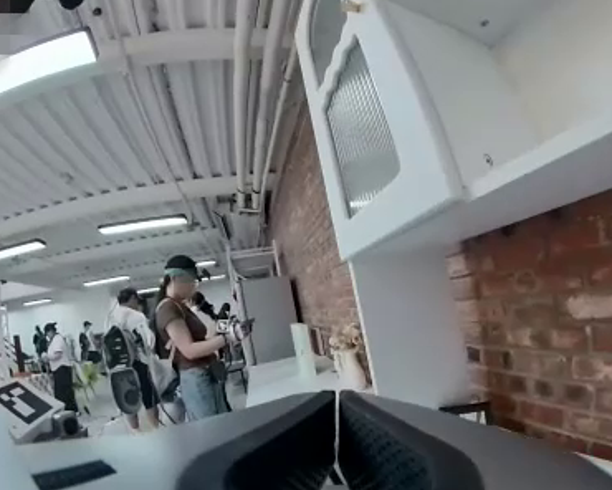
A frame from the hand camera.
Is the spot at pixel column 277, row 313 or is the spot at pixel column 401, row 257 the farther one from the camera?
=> The spot at pixel column 277, row 313
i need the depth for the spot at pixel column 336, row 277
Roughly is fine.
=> Roughly 1.4 metres
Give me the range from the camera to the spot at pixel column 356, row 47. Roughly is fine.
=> Roughly 0.3 metres
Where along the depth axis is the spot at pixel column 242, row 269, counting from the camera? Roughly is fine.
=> Roughly 3.3 metres
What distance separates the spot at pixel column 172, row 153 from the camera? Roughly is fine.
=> Roughly 2.5 metres
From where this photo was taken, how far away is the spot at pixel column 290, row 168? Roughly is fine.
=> Roughly 2.2 metres
